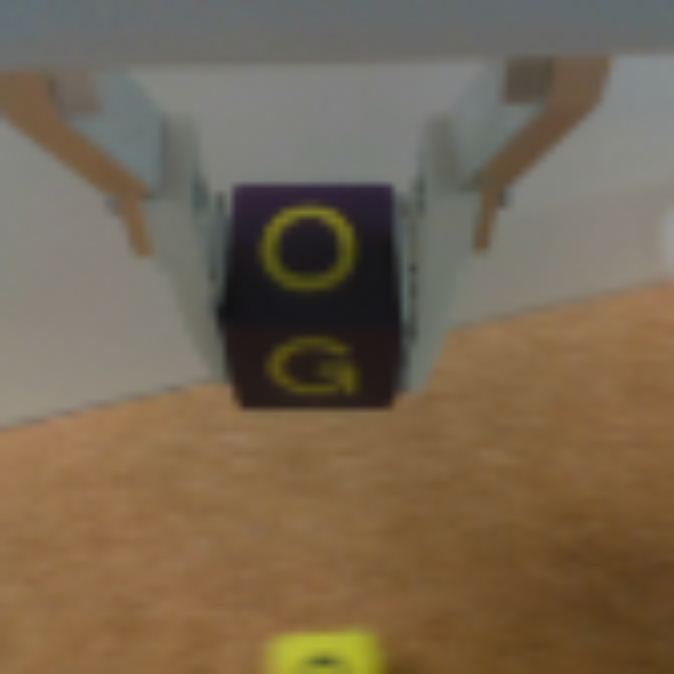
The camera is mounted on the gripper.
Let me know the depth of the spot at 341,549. 0.349 meters
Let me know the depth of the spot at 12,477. 0.385 meters
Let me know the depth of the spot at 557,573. 0.333 meters
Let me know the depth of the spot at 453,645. 0.321 meters
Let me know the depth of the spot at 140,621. 0.340 meters
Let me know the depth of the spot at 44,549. 0.363 meters
